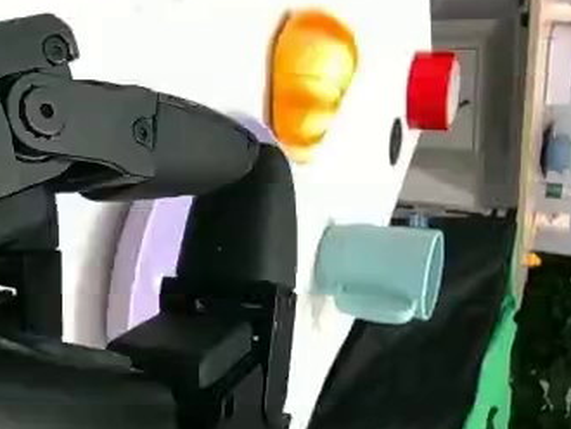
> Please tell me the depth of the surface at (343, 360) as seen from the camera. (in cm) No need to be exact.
115 cm
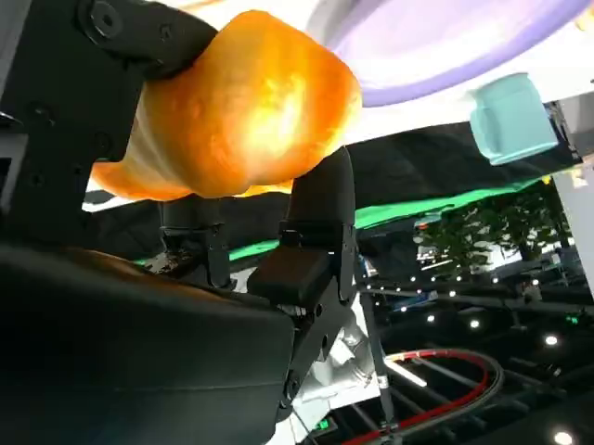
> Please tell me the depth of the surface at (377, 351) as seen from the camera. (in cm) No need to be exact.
85 cm
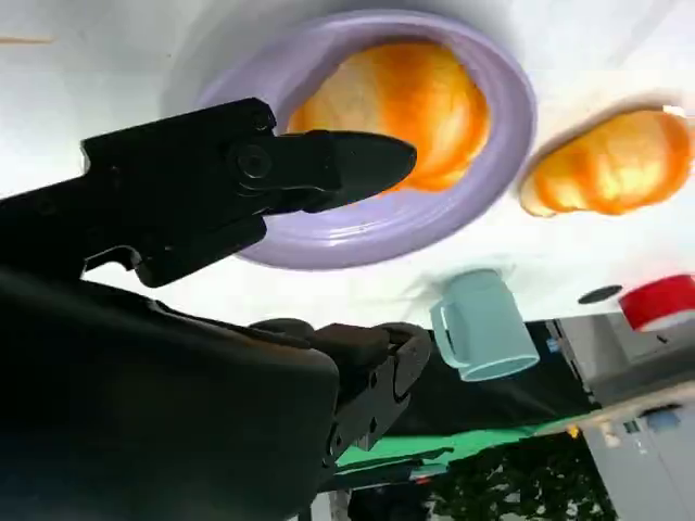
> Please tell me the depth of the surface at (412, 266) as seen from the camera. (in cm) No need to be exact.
40 cm
